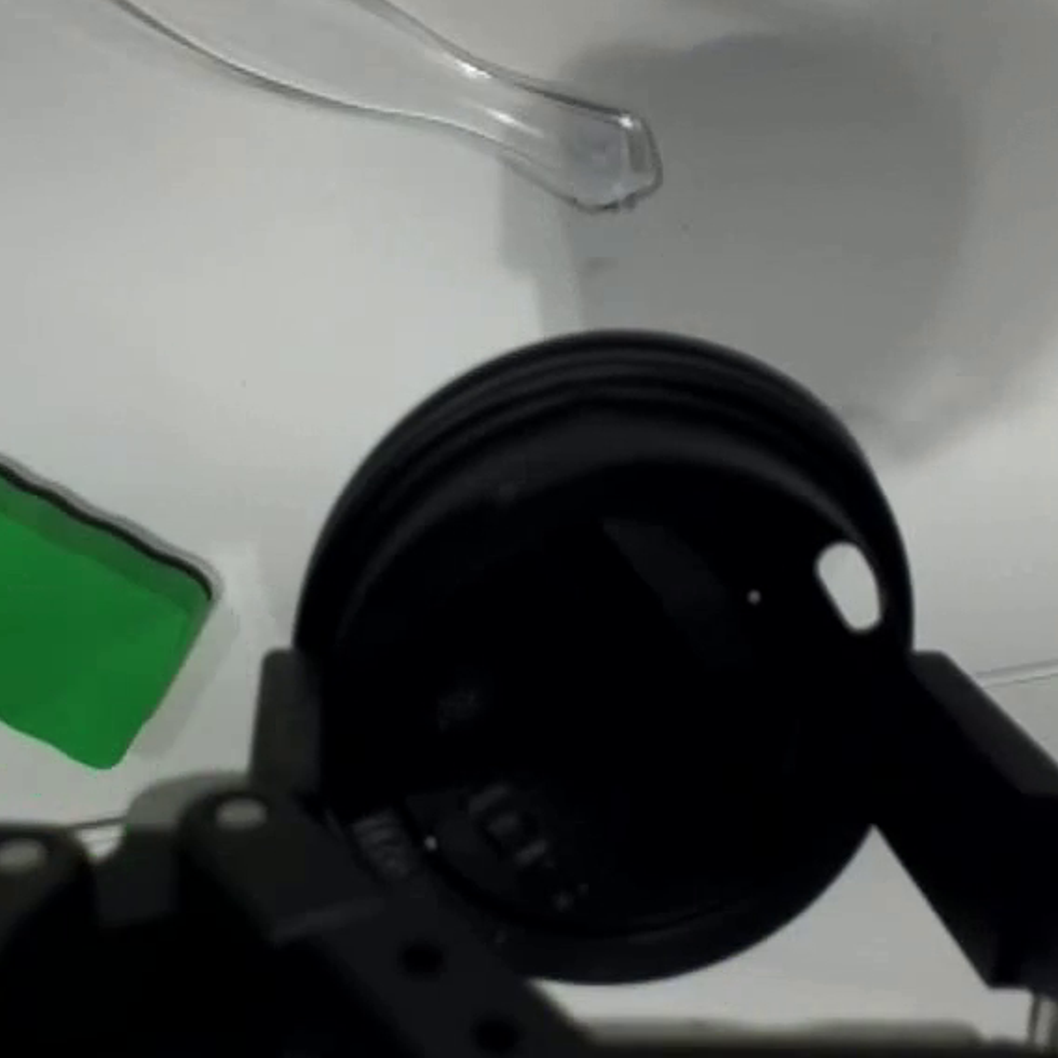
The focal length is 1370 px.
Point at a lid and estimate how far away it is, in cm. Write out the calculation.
Pixel: (615, 664)
Opposite edges: (382, 444), (857, 845)
Span in pixels = sqrt((857 - 382)^2 + (845 - 444)^2) = 622 px
Physical span ≈ 7.7 cm
Distance = focal length * physical span / span in pixels = 1370 * 7.7 / 622 = 17.0 cm
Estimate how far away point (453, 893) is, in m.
0.173
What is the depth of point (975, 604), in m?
0.309
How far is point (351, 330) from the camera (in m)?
0.299
